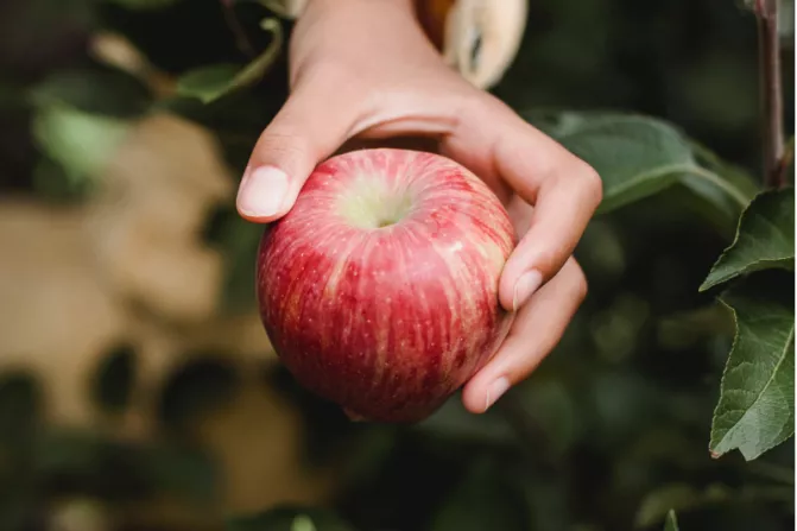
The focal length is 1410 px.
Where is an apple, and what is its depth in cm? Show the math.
Pixel: (385, 282)
Endpoints: (349, 415), (423, 153)
Apparent span = sqrt((423 - 349)^2 + (415 - 153)^2) = 272 px
True span: about 7.6 cm
Depth = focal length * true span / apparent span = 1410 * 7.6 / 272 = 39.4 cm
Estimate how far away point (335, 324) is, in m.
0.388
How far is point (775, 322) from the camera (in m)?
0.414
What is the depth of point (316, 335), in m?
0.391
